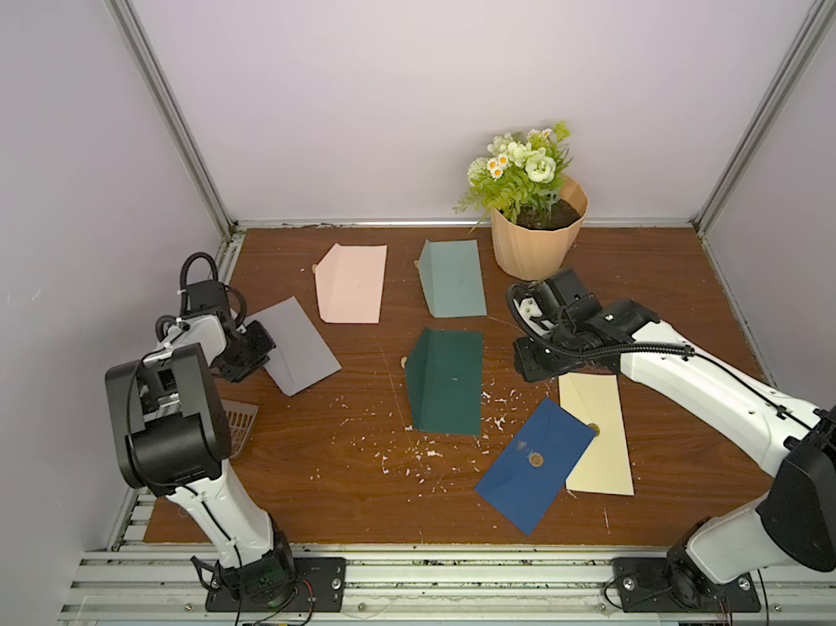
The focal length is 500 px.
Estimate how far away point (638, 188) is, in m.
1.177
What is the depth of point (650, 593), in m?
0.736
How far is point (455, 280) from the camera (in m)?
1.127
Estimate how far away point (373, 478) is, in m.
0.860
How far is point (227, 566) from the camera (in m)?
0.626
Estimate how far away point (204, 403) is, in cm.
51.0
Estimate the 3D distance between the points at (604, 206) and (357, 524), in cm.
87.8
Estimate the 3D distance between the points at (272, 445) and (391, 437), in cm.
21.5
